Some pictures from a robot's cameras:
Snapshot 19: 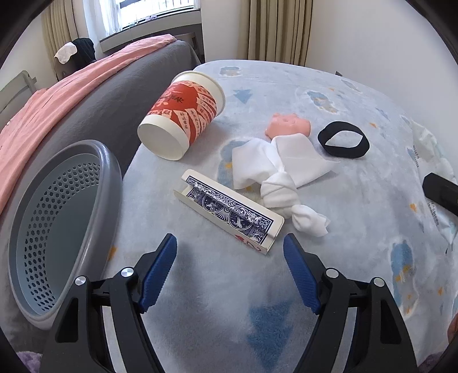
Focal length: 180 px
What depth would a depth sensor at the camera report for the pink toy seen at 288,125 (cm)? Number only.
16
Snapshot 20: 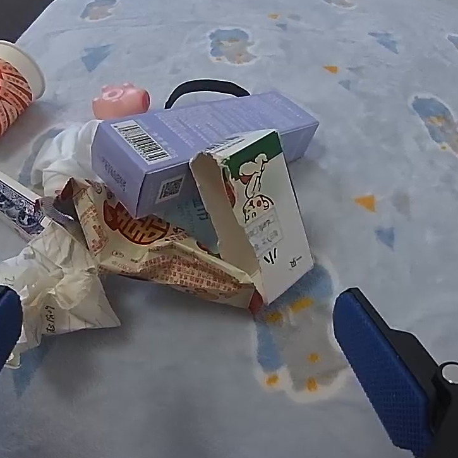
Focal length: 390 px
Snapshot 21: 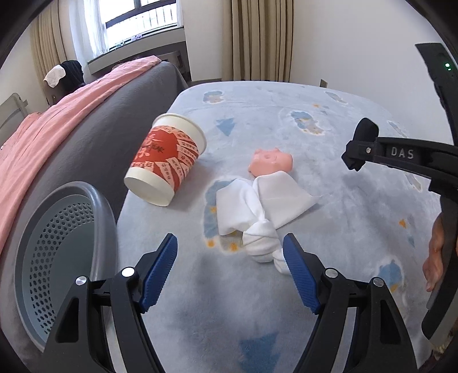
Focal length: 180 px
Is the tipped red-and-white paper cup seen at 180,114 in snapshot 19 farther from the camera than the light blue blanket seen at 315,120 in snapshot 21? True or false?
False
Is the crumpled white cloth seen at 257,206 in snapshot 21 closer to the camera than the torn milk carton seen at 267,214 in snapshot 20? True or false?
True
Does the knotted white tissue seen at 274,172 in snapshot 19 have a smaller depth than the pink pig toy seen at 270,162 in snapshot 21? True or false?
True
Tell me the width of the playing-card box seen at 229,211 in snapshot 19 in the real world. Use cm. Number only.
3
